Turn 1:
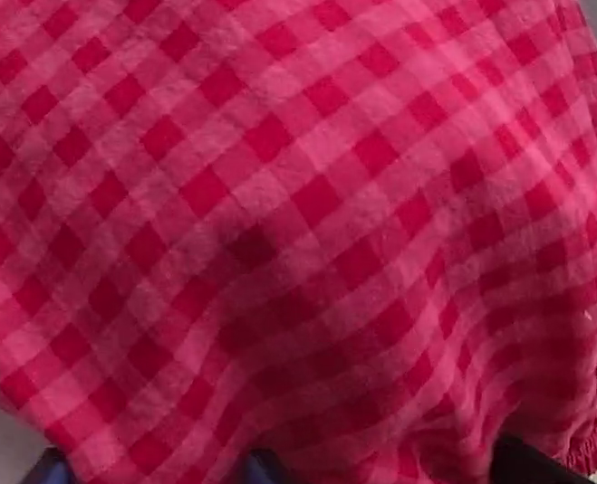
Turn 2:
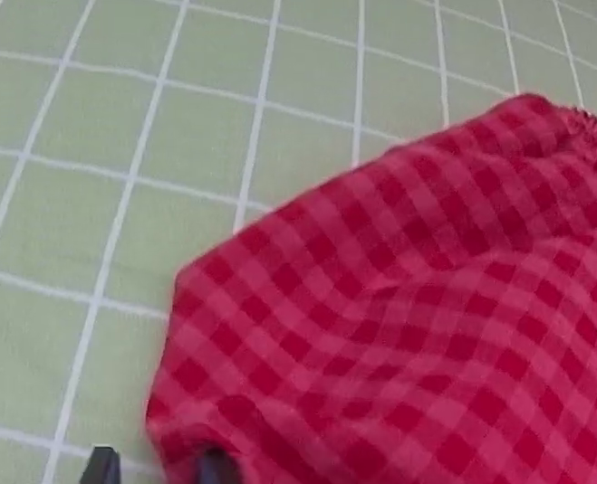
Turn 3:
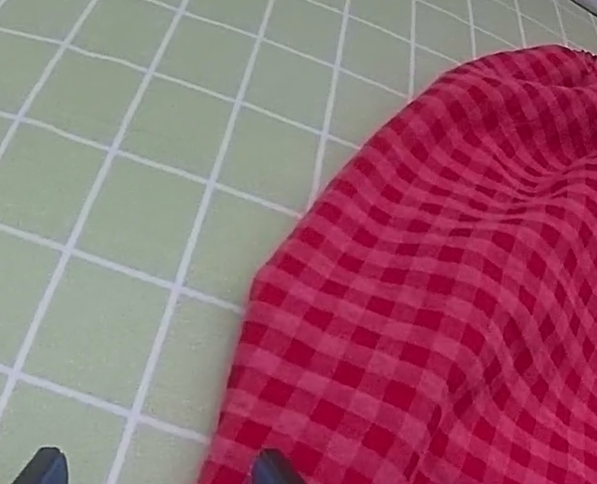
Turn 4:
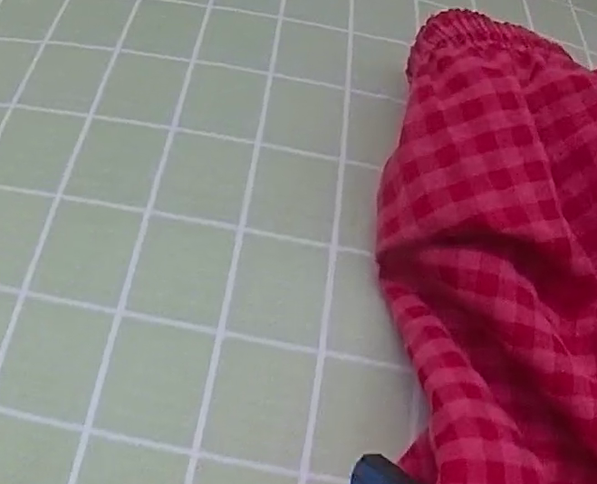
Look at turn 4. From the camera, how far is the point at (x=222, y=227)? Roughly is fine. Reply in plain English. Looking through the camera, the point at (x=222, y=227) is about 275 mm away.
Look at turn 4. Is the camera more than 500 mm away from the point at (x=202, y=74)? No.
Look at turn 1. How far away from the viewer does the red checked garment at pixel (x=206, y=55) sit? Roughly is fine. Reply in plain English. The red checked garment at pixel (x=206, y=55) sits 137 mm from the camera.
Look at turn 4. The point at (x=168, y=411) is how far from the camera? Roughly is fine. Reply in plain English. The estimated depth of the point at (x=168, y=411) from the camera is 230 mm.
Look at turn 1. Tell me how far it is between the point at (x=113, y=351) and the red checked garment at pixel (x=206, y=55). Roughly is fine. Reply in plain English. The direct distance between the point at (x=113, y=351) and the red checked garment at pixel (x=206, y=55) works out to 65 mm.
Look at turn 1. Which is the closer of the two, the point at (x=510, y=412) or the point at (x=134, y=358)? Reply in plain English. Comparing the point at (x=510, y=412) with the point at (x=134, y=358), the nearer to the camera is the point at (x=134, y=358).
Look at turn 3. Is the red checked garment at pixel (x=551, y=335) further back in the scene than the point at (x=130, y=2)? No.
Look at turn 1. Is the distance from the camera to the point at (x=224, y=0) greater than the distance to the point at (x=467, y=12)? No.
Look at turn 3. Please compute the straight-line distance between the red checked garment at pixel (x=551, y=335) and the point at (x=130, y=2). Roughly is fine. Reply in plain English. The distance of the red checked garment at pixel (x=551, y=335) from the point at (x=130, y=2) is about 232 mm.
